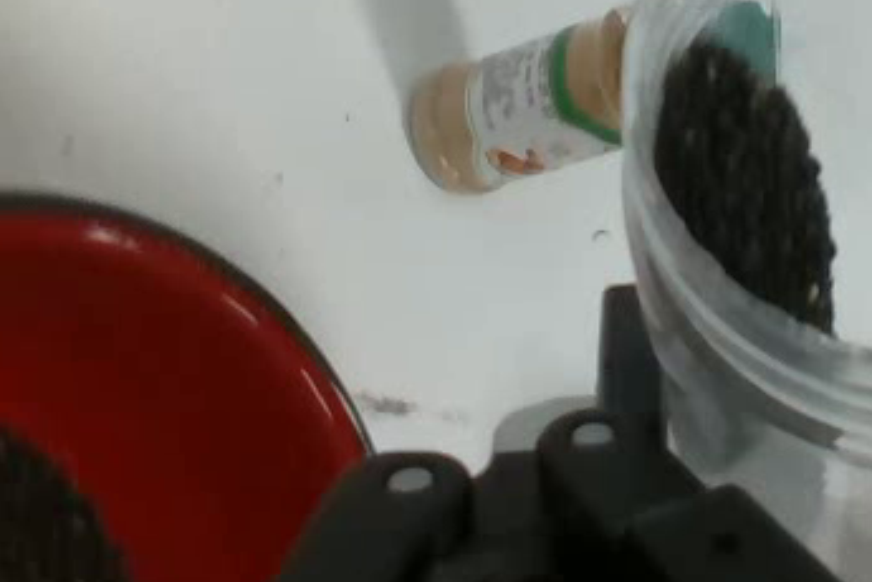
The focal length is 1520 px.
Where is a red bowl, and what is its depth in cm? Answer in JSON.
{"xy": [69, 322], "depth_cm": 28.4}
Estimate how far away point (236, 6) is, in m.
0.381
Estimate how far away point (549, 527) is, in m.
0.141
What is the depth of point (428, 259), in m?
0.415
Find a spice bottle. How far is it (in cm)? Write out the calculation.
Pixel: (534, 107)
Edges: (509, 50), (549, 167)
Apparent span = √((549 − 509)² + (167 − 50)²) = 124 px
True span ≈ 3.3 cm
Depth = focal length × true span ÷ apparent span = 1520 × 3.3 ÷ 124 = 40.5 cm
